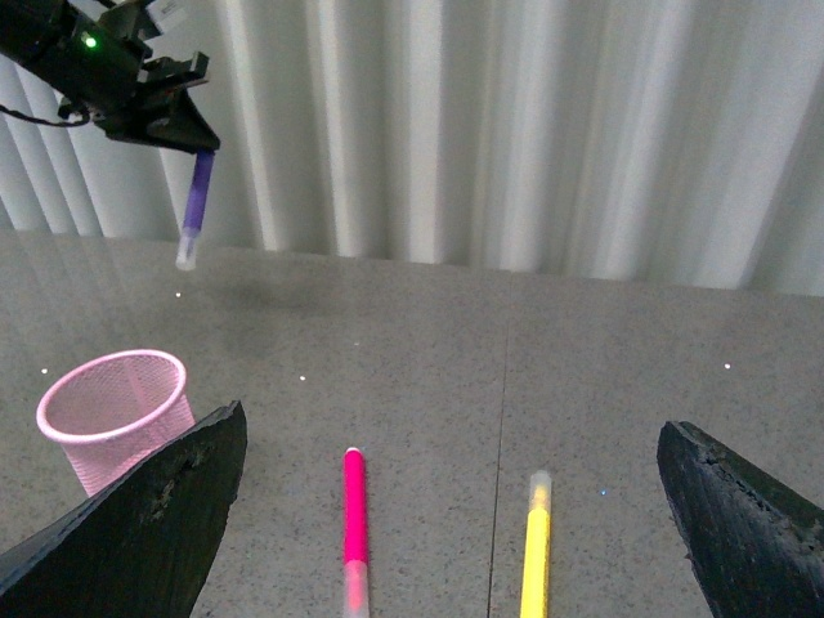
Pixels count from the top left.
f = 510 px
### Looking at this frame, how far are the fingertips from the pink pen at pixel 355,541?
26.2 centimeters.

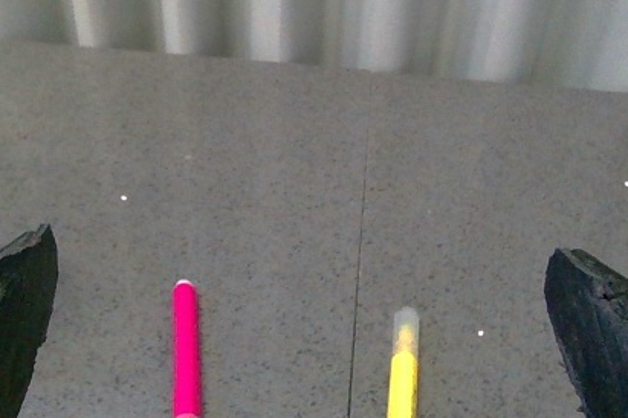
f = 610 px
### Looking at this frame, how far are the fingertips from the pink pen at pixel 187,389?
26.4 centimeters.

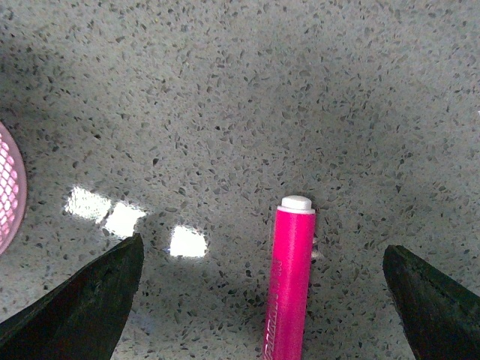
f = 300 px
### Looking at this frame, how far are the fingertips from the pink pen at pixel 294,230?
1.5 centimeters.

